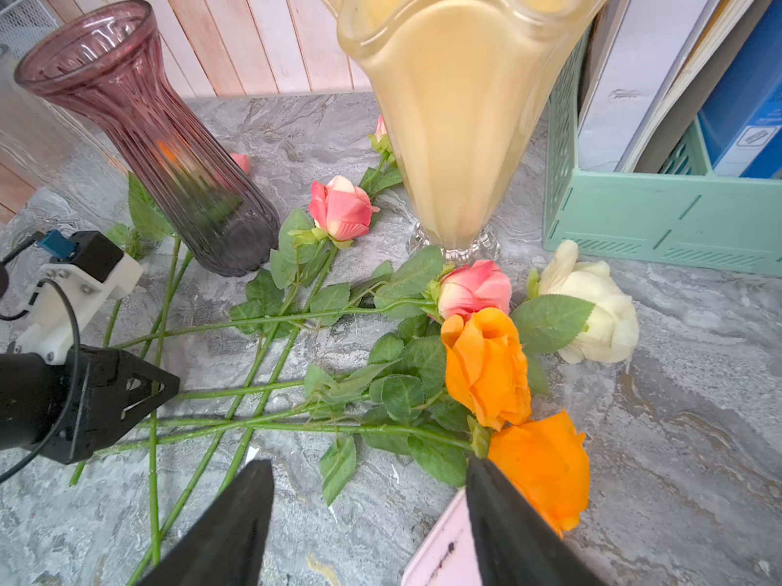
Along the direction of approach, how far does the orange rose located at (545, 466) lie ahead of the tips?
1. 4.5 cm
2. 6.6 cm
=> 2. 6.6 cm
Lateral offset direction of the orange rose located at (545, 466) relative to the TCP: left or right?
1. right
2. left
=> 1. right
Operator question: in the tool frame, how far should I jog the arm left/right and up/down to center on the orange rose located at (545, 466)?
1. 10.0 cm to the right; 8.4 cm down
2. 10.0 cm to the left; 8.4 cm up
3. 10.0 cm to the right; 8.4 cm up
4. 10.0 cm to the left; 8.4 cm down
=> 1. 10.0 cm to the right; 8.4 cm down
